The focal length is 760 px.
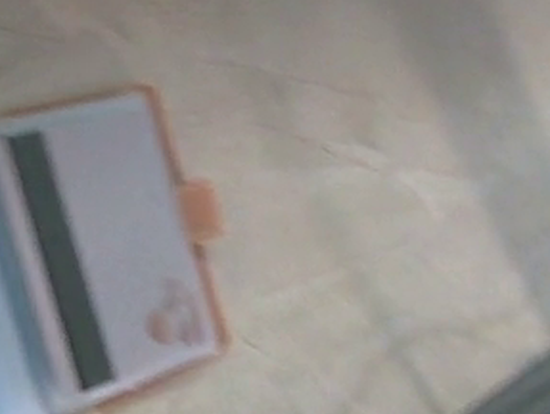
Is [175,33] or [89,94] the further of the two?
[175,33]

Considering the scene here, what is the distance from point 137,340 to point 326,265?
0.106 metres

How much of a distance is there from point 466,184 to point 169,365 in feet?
0.678

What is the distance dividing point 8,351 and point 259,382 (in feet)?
0.355

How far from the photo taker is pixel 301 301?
1.042 feet

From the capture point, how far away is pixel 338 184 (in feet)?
1.112

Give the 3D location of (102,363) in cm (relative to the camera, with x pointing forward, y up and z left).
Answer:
(24.4, -5.1, 5.6)

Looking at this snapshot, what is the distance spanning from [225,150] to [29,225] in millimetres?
93

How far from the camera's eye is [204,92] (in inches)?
11.71

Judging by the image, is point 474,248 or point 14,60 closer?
point 14,60

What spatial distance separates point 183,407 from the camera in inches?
10.85

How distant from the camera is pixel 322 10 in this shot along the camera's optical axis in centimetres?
34.5

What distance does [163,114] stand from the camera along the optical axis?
28.5 centimetres

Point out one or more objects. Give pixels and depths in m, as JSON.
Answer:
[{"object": "pale striped card", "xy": [87, 244], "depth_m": 0.244}]

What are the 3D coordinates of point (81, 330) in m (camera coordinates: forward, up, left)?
(0.241, -0.040, 0.063)

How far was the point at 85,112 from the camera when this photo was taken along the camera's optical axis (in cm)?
25.3

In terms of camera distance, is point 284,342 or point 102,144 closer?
point 102,144

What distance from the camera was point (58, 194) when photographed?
0.789 feet
